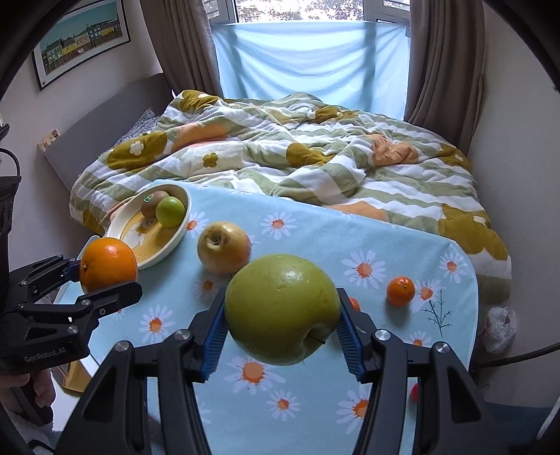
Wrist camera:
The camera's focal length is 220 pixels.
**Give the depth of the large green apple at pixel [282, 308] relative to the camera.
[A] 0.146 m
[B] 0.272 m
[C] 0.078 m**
C

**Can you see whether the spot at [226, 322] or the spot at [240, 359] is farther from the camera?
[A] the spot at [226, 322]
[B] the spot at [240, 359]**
B

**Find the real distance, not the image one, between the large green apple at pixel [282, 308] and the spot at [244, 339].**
0.024 m

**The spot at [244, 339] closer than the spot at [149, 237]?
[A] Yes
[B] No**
A

